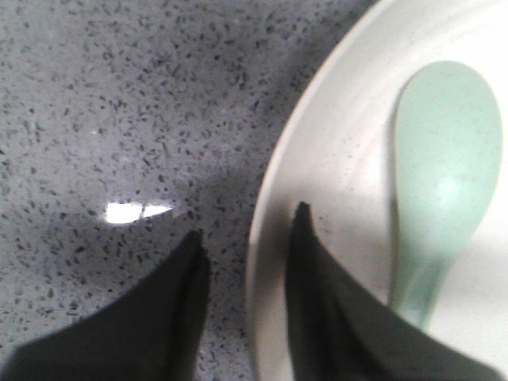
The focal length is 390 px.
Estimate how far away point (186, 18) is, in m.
0.136
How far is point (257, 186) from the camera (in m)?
0.140
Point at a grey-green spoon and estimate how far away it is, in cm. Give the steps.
Location: (448, 132)
Edge pixels: (445, 274), (450, 61)
Span in the image = sqrt((450 - 445)^2 + (274 - 61)^2) = 213 px
Real span: about 7.3 cm
Depth = focal length * real span / span in the image = 390 * 7.3 / 213 = 13.4 cm
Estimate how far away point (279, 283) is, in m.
0.124
